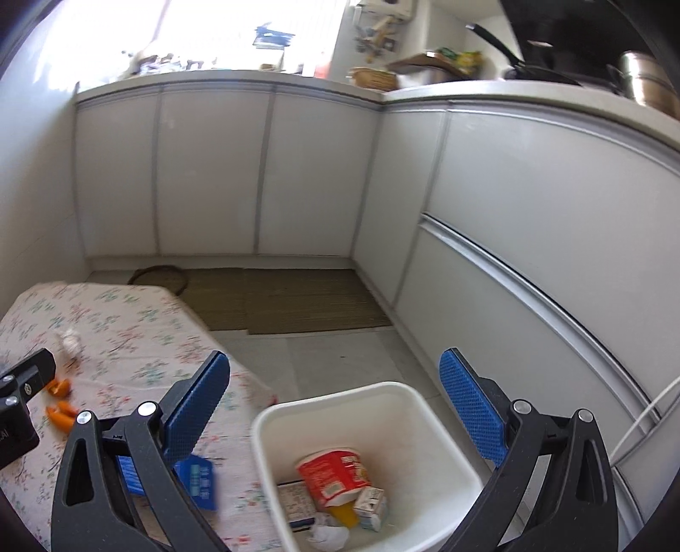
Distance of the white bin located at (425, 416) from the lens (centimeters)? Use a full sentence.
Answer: Measured from the camera, the white bin located at (425, 416) is 30.1 centimeters away.
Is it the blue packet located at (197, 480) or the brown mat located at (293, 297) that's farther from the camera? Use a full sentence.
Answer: As for the blue packet located at (197, 480) and the brown mat located at (293, 297), the farther away is the brown mat.
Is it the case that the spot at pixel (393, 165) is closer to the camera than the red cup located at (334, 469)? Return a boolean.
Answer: False
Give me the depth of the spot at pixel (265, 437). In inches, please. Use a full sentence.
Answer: The range from the camera to the spot at pixel (265, 437) is 10.4 inches.
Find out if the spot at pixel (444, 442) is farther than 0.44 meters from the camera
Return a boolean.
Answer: False
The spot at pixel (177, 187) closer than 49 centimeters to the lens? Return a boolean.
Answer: False
